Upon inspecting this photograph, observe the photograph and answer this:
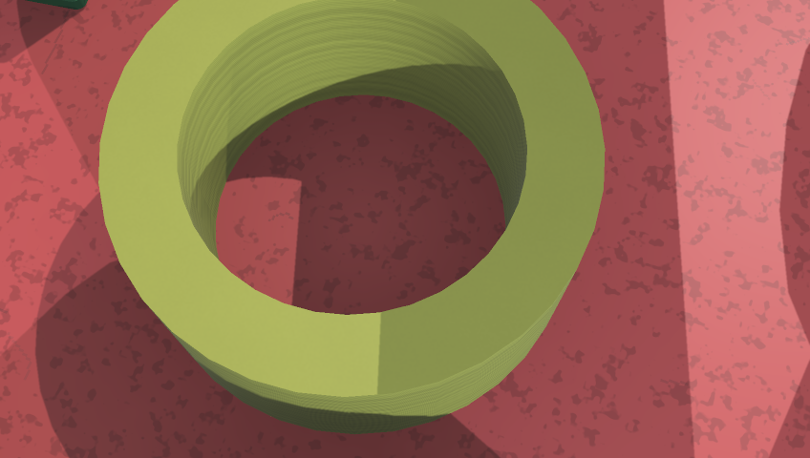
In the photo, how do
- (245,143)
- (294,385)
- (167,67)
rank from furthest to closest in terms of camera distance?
(245,143) → (167,67) → (294,385)

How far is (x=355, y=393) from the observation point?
197mm

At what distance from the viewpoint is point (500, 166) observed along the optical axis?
0.255 meters

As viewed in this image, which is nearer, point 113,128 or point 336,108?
point 113,128

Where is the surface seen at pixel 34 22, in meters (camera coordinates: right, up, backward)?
(-0.105, 0.059, -0.282)

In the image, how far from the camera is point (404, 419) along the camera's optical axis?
0.230m

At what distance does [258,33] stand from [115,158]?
0.044 meters

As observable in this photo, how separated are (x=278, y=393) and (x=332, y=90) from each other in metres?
0.097

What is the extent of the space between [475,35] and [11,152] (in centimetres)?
13.1

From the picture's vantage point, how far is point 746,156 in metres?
0.269

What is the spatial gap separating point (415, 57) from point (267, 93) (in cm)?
3.9

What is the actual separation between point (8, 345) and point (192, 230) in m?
0.074

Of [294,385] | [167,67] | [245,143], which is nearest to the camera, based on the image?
[294,385]

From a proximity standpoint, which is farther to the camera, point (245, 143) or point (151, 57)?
point (245, 143)

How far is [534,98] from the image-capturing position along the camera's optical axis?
22.0 cm

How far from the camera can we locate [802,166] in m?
0.268

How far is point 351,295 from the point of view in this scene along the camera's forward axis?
0.255 metres

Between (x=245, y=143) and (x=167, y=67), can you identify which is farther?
(x=245, y=143)

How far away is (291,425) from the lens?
0.243 metres

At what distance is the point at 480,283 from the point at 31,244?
0.125 metres

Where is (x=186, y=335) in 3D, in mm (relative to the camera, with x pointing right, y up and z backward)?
(-44, -22, -201)

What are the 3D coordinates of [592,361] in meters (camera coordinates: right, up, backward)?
(0.047, -0.033, -0.249)

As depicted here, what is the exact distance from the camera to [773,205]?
264 millimetres
